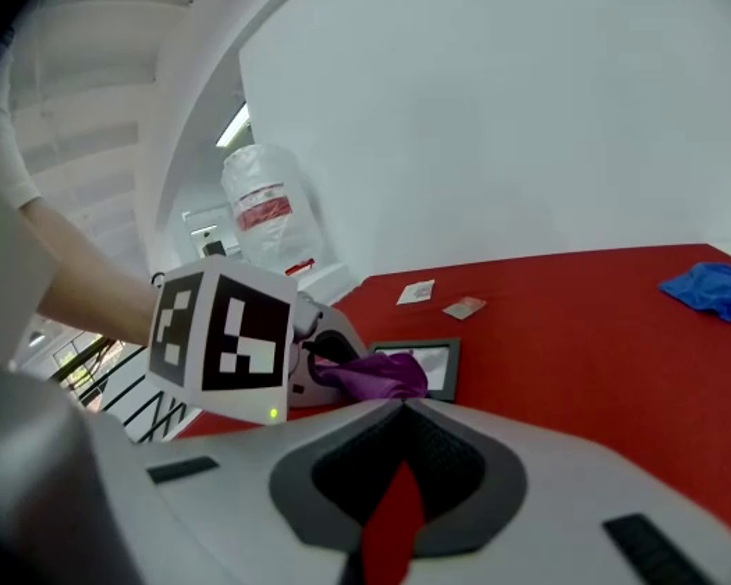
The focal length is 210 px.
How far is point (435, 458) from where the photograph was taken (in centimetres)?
7.3

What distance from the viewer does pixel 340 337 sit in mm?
204

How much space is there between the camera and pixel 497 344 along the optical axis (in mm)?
263

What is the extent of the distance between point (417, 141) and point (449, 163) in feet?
0.387

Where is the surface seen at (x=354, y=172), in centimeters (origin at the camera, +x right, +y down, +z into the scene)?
(-4.7, -41.2, 67.4)

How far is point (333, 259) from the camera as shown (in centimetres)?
85.5

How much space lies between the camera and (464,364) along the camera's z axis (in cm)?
25.8

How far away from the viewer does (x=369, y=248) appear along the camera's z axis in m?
0.773

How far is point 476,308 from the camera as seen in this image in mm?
366

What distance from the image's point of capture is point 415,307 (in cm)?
46.5

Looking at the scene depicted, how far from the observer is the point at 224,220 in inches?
154.67

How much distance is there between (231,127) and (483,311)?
12.224ft

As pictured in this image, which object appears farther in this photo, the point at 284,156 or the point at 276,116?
the point at 276,116

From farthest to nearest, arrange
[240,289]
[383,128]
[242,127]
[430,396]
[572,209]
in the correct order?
[242,127] → [383,128] → [572,209] → [430,396] → [240,289]

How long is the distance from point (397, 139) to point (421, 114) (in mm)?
102

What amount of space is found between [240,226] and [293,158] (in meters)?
0.295

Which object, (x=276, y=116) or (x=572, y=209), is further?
(x=276, y=116)

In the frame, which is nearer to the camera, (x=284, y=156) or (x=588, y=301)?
(x=588, y=301)

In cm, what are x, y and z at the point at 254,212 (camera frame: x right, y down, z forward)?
(-34.6, -24.3, 60.5)

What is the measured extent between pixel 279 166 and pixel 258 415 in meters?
0.733

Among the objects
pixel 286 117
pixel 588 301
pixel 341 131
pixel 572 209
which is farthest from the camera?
pixel 286 117

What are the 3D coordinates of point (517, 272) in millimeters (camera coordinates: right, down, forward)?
(371, -52, 436)

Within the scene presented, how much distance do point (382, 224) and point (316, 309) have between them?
0.609 meters
